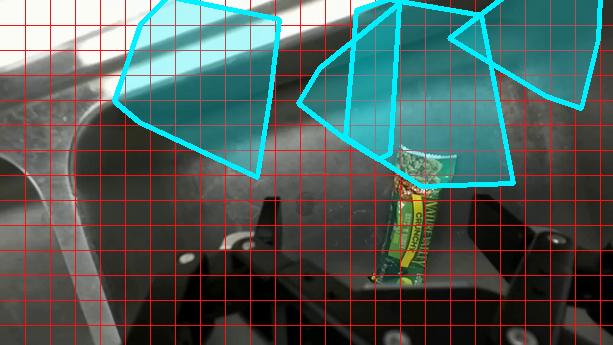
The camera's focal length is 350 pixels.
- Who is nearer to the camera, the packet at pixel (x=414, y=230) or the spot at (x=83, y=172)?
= spot at (x=83, y=172)
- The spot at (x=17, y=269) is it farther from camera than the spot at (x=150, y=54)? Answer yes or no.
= Yes
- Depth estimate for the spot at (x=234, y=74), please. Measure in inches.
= 9.3
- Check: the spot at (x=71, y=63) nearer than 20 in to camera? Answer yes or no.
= Yes
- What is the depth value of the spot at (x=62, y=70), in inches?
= 8.9
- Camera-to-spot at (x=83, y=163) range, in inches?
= 9.6
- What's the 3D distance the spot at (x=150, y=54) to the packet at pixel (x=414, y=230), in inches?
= 9.6
